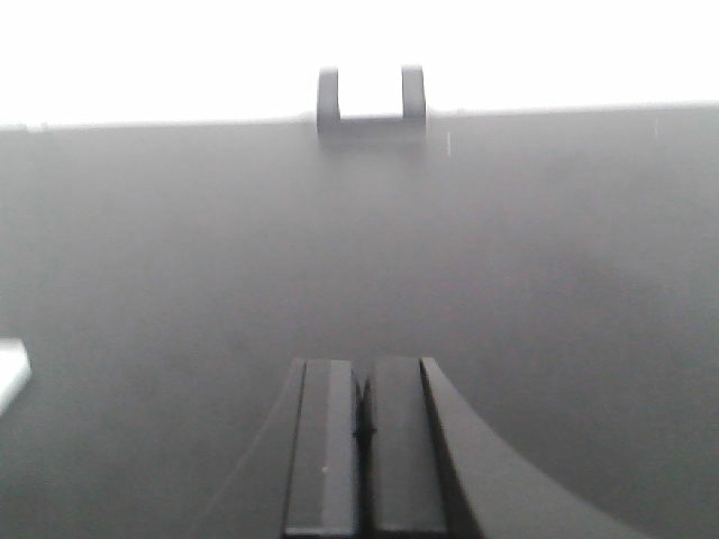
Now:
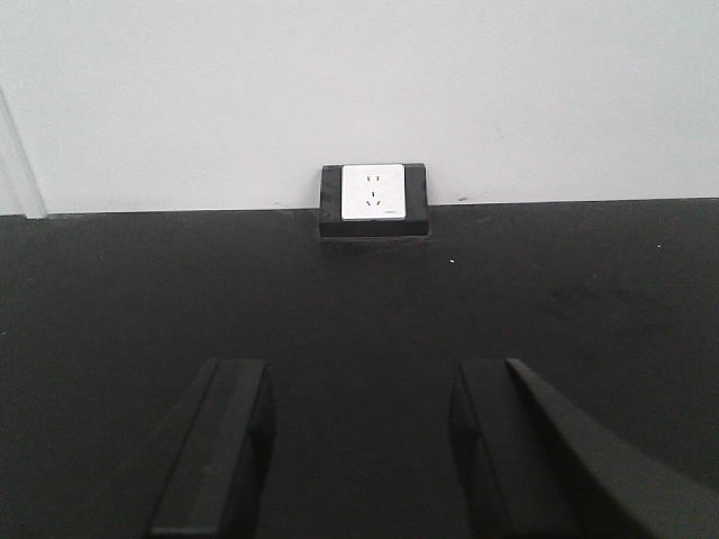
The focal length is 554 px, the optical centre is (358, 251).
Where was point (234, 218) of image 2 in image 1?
[232, 126]
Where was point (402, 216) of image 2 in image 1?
[400, 112]
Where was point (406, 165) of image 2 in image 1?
[404, 67]
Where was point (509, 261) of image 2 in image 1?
[507, 148]
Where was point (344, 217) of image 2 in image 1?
[341, 113]
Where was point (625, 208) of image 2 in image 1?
[623, 111]
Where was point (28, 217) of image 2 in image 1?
[28, 129]
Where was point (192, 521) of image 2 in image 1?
on the gripper
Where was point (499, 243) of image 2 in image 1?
[497, 136]
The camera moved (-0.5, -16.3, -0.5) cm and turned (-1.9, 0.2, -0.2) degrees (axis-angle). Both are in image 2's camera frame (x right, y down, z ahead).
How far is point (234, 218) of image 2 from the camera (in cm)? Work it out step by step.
In image 1: (232, 126)
Lens distortion: small
Corrected for the turn = (232, 126) rotated by (1.9, -0.2, 0.2) degrees = (229, 106)
Disparity in y = 106 - 218 = -112 px
Pixels from centre = 106 - 251 = -145 px
Depth = (focal length * move down - pixels from centre * move ahead) / disparity = (554 * (-16.3) - (-145) * (-0.5)) / (-112) = (-9030.2 - 72.5) / (-112) = -9102.7 / (-112) = 81.3 cm
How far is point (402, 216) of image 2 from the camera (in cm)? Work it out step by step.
In image 1: (400, 112)
Lens distortion: small
Corrected for the turn = (400, 112) rotated by (1.9, -0.2, 0.2) degrees = (399, 92)
Disparity in y = 92 - 216 = -124 px
Pixels from centre = 92 - 251 = -159 px
Depth = (focal length * move down - pixels from centre * move ahead) / disparity = (554 * (-16.3) - (-159) * (-0.5)) / (-124) = (-9030.2 - 79.5) / (-124) = -9109.7 / (-124) = 73.5 cm
